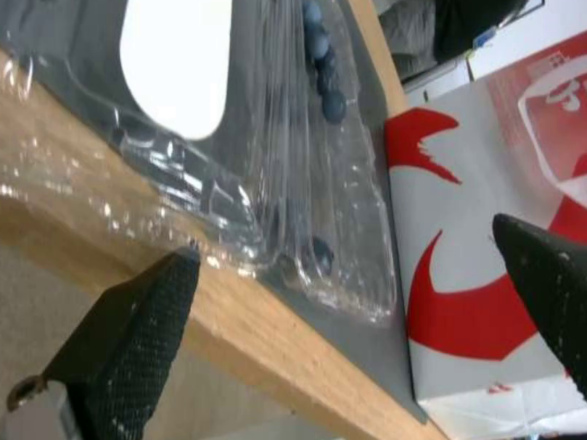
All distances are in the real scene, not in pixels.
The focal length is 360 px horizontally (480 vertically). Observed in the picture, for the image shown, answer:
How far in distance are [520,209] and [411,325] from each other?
13.8 cm

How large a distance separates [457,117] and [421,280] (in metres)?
0.166

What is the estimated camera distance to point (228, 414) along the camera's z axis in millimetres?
1197

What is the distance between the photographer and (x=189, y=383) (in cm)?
107.4

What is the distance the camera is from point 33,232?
94mm

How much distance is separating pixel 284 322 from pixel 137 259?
0.081m

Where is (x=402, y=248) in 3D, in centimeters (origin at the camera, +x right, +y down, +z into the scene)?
(12.6, 2.5, 40.2)

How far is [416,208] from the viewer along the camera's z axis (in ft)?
1.329

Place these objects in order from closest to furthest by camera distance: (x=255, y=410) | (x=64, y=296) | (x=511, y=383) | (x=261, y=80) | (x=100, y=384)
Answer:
(x=100, y=384) < (x=261, y=80) < (x=511, y=383) < (x=64, y=296) < (x=255, y=410)

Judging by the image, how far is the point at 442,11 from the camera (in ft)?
5.263

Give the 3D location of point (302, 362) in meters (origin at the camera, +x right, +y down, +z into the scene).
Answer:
(0.005, 0.054, 0.178)

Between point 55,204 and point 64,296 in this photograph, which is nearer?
point 55,204

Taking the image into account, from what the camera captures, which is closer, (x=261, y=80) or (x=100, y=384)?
(x=100, y=384)

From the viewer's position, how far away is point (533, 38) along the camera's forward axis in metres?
2.517

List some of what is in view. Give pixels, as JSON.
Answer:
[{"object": "white oblong label", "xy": [176, 38]}]

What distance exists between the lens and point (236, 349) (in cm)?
14.2

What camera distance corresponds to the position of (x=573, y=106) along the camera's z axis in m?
0.332

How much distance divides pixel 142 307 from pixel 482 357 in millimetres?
318
